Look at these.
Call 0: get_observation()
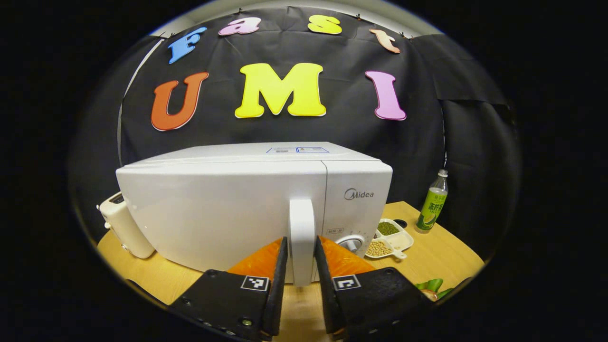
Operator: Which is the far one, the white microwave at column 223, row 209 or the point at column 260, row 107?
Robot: The point at column 260, row 107.
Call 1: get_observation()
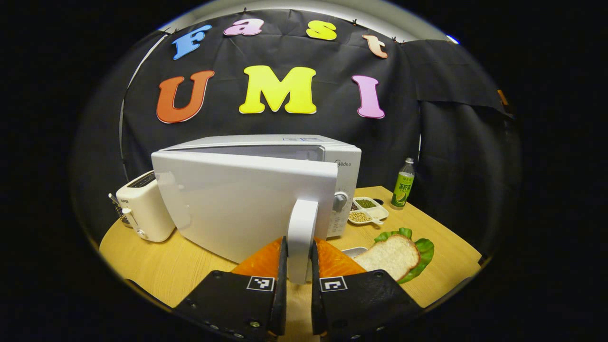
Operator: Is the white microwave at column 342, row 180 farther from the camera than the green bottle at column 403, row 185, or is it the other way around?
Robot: The green bottle.
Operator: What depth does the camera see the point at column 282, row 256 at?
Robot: 101 mm.
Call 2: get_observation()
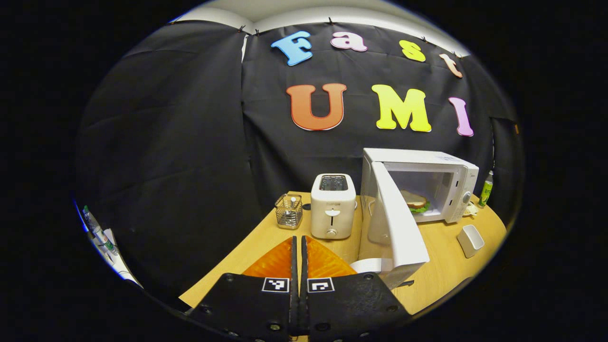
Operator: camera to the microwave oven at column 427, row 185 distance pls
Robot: 450 mm.
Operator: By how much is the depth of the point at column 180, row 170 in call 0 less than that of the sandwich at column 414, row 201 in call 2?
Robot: 277 mm.
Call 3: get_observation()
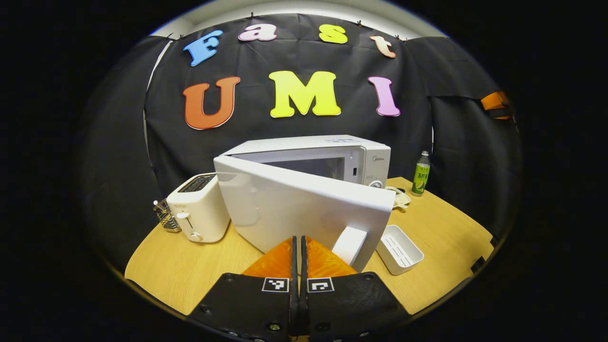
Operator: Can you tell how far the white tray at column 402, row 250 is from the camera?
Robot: 259 mm.
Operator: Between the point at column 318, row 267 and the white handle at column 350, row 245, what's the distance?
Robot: 39 mm.
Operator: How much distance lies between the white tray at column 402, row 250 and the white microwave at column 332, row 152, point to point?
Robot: 320 mm.
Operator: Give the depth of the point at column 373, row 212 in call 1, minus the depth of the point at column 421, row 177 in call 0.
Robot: -159 mm.
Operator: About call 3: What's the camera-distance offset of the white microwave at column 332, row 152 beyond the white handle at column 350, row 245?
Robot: 231 mm.
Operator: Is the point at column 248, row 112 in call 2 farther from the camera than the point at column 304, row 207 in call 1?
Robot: Yes.
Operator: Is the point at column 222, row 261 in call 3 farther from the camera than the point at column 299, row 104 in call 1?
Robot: No.
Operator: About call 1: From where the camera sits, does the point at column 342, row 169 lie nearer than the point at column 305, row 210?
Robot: No.
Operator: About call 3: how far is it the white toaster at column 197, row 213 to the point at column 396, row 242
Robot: 486 mm.
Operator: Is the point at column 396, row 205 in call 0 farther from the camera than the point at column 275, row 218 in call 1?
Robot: Yes.
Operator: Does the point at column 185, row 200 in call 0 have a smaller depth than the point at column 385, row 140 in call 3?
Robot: Yes.
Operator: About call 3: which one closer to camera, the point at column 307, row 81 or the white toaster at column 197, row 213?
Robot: The white toaster at column 197, row 213.
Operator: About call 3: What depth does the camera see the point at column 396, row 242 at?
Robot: 288 mm.
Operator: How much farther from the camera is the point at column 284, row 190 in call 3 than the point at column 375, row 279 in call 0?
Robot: 100 mm.
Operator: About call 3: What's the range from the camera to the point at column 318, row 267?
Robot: 85 mm.
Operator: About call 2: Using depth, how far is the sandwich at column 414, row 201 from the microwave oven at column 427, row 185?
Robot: 144 mm.
